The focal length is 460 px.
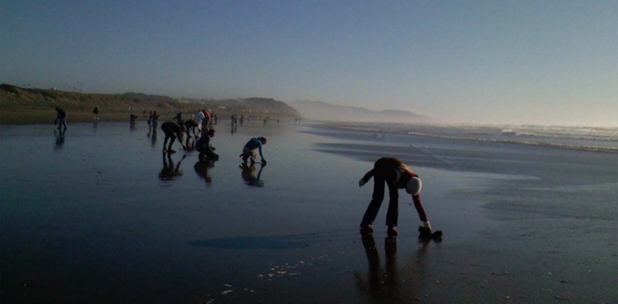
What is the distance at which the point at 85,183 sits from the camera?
1033 cm

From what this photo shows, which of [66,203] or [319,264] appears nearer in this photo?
[319,264]

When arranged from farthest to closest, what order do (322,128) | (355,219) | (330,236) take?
(322,128) > (355,219) > (330,236)

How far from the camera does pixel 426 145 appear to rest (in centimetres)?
3328

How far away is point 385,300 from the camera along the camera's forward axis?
4836 mm

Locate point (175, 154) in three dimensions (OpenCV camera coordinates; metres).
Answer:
(-5.15, 0.11, 17.75)

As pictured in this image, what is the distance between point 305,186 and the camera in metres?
11.8

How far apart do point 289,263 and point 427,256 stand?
203cm

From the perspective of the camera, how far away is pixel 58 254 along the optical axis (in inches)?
218

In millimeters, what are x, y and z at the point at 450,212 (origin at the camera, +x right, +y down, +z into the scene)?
(2969, 1272, 9617)

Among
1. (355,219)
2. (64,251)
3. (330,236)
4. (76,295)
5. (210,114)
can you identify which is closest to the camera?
(76,295)

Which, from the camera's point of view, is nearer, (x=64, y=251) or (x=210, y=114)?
(x=64, y=251)

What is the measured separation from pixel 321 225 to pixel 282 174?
6.12m

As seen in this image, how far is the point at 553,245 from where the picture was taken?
288 inches

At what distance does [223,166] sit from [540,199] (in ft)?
31.0

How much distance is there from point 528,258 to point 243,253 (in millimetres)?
4038

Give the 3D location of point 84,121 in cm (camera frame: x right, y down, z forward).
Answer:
(-2055, -279, 4191)

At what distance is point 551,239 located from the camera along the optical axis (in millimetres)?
7676

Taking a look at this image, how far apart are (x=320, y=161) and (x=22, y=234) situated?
12.6 meters

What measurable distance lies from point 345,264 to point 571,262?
10.6ft

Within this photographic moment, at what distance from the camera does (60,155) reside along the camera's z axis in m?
14.8

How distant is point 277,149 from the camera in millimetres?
22688

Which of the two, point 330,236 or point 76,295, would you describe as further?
point 330,236
